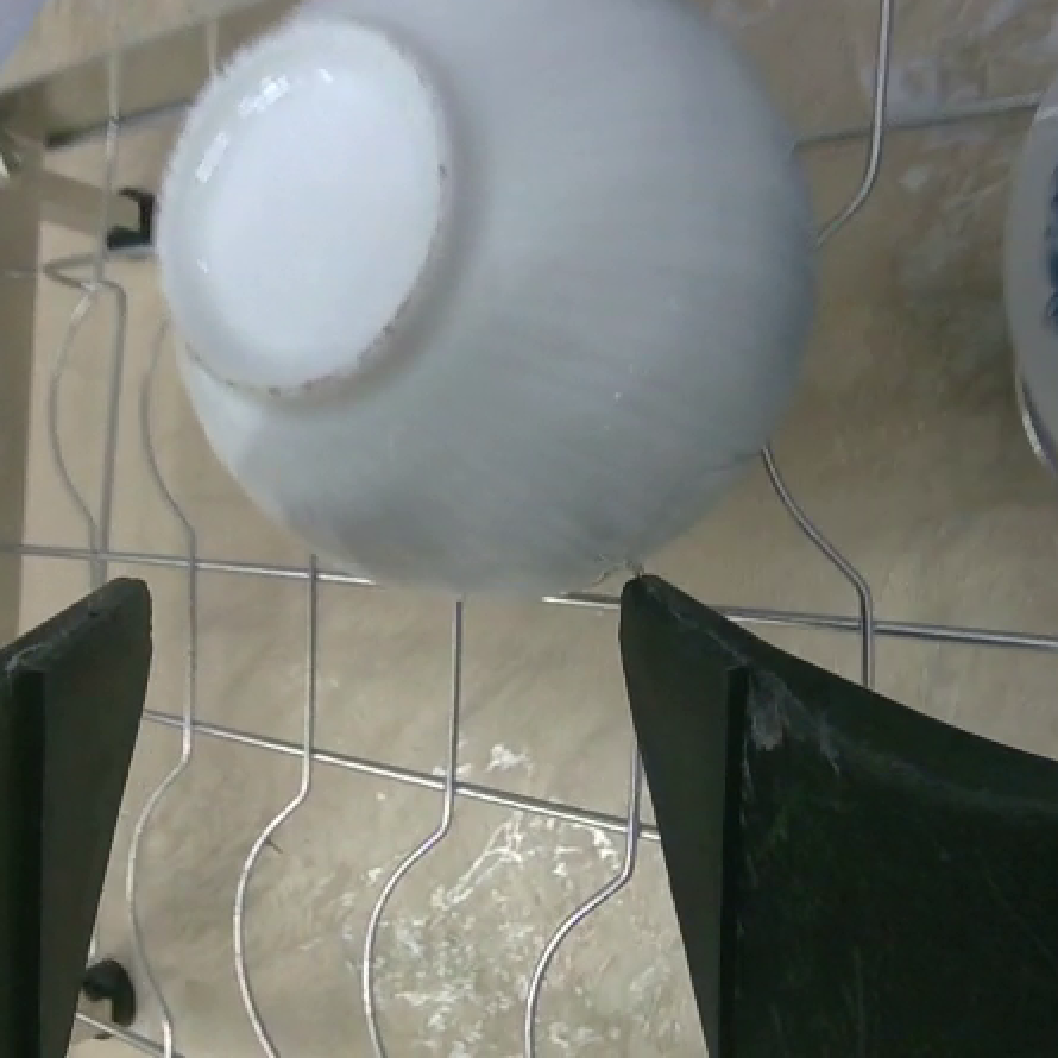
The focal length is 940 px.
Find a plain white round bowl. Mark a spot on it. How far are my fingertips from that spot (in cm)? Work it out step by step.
Where the fingertips would meet: pixel (384, 599), depth ≈ 15.0 cm
Plain white round bowl: pixel (481, 250), depth ≈ 11.4 cm
Ahead = object depth − fingertip depth = 11.4 − 15.0 = -3.6 cm
Right of the fingertips ≈ 1.2 cm
Down from the fingertips ≈ -4.6 cm
Distance = √(ahead² + right² + down²) = √((-3.6)² + 1.2² + (-4.6)²) = 6.0 cm
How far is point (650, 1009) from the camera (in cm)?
21.2
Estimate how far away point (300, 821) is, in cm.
27.0
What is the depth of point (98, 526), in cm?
32.5
